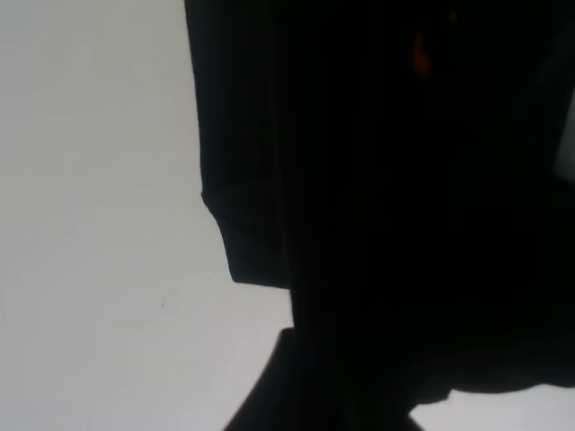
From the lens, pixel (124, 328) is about 32.1 cm away.
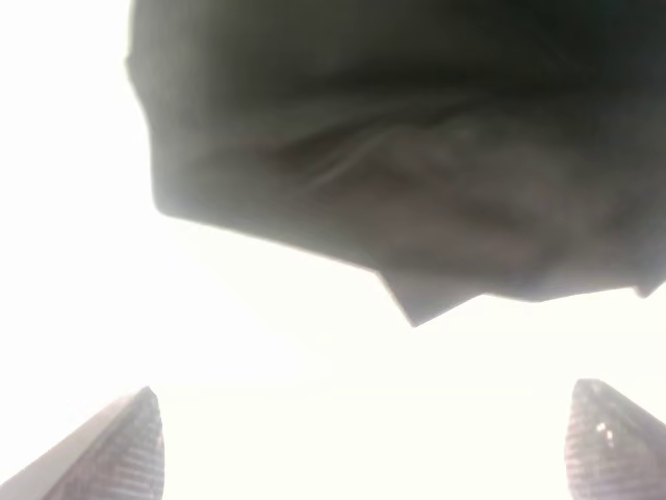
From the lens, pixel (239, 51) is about 19.3 cm away.
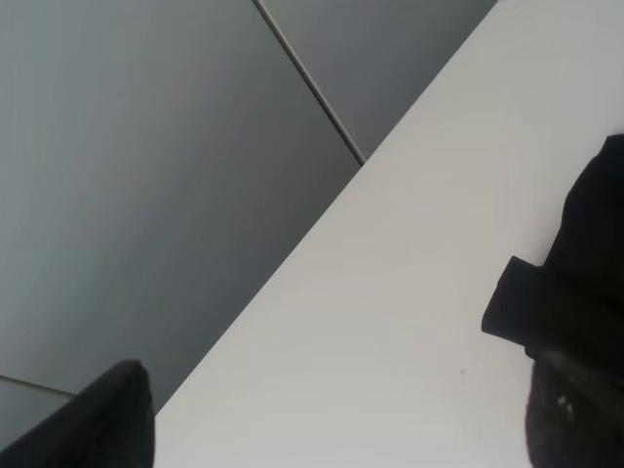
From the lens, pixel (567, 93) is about 45.8 cm away.
